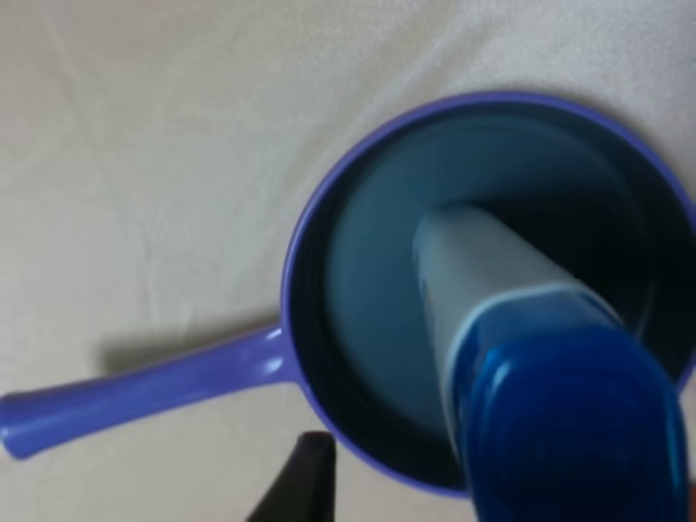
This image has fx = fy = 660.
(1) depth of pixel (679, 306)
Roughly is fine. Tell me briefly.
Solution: Around 24 cm.
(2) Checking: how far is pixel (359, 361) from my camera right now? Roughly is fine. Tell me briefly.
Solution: 28 cm.
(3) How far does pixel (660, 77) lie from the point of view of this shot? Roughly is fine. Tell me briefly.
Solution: 25 cm or so.
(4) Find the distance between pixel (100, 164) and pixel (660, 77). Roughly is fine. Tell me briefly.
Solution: Roughly 23 cm.
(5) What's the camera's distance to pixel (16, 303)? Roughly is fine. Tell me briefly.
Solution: Roughly 29 cm from the viewpoint.
